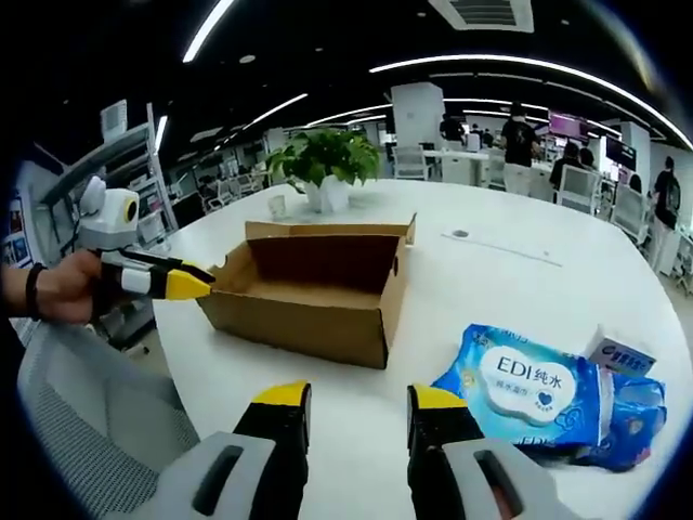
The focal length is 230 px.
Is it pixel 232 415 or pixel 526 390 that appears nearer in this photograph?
pixel 526 390

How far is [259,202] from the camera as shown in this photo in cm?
124.1

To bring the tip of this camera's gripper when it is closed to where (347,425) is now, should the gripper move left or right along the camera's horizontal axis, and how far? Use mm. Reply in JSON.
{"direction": "left", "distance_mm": 21}

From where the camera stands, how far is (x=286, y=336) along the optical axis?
0.831 ft

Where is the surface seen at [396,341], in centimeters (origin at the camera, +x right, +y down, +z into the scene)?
(4.8, 7.7, 26.8)

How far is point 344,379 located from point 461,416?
180mm

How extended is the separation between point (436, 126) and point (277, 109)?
3995 millimetres

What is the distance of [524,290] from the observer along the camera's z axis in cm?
30.1

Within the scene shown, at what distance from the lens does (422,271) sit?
1.272ft

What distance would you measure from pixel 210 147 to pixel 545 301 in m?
6.917

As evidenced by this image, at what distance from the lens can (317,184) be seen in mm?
596

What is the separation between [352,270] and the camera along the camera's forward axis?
14.14 inches

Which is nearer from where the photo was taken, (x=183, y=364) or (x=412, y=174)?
(x=183, y=364)

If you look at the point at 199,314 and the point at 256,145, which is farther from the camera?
the point at 256,145

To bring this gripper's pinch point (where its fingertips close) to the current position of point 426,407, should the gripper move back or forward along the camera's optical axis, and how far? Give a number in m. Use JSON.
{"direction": "back", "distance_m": 0.047}

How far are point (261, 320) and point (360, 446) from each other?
176 millimetres

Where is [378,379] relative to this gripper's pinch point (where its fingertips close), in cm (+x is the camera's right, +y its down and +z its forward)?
(1.1, 5.3, 10.0)

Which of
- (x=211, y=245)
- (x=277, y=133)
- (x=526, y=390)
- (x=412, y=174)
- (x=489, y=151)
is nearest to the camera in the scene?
(x=526, y=390)

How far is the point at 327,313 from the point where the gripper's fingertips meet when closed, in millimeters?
92

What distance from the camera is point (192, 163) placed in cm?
431.4

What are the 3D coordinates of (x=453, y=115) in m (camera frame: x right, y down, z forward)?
(2.578, -4.378, 4.620)

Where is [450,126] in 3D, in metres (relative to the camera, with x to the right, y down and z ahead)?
(2.068, -3.355, 3.938)

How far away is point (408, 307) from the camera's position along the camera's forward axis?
317mm

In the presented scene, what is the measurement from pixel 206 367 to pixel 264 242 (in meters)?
0.236

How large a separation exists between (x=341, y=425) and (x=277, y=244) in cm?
30.3

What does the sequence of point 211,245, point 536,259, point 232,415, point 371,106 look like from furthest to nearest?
point 371,106
point 211,245
point 536,259
point 232,415

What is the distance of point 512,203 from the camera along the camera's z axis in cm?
68.0
